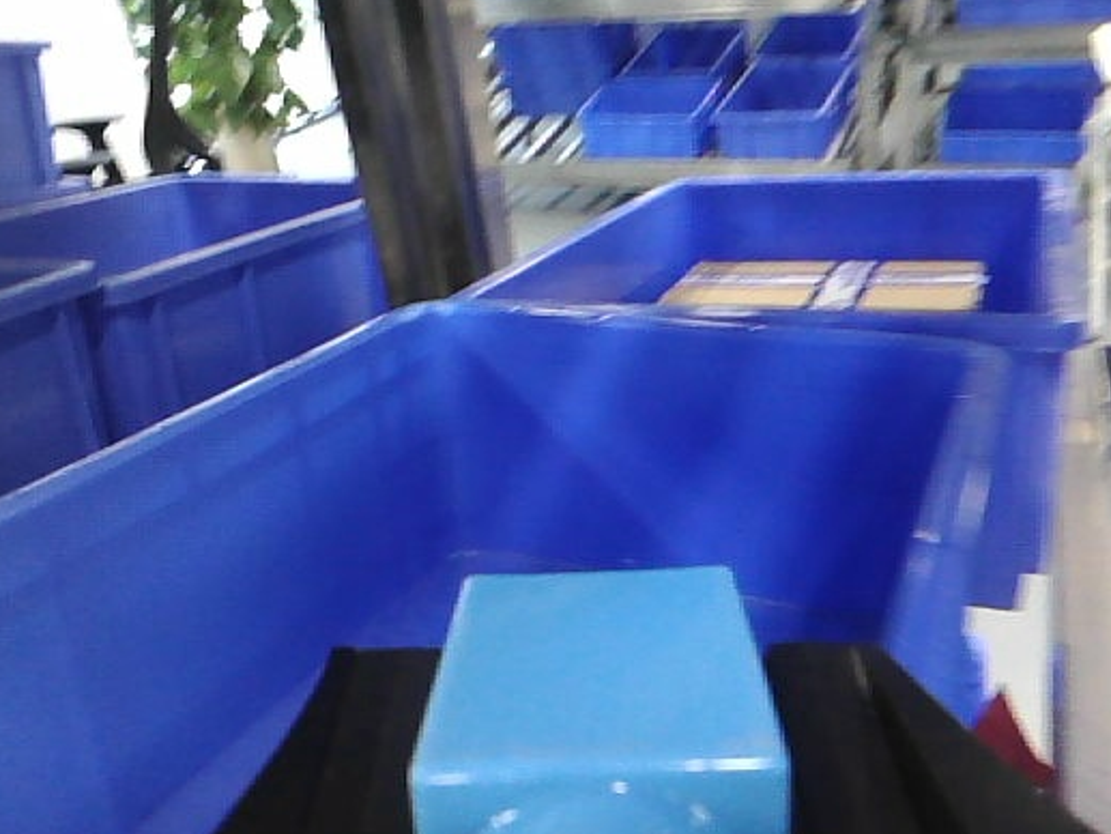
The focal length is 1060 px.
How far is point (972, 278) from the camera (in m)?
0.833
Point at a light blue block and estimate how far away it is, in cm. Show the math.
Pixel: (598, 764)
Edges: (411, 777), (789, 777)
Span in pixels = 789 - 411 = 378 px
True span ≈ 3.0 cm
Distance from the camera = focal length * true span / span in pixels = 1060 * 3.0 / 378 = 8.4 cm
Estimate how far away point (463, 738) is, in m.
0.088
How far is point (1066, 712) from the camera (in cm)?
47.7
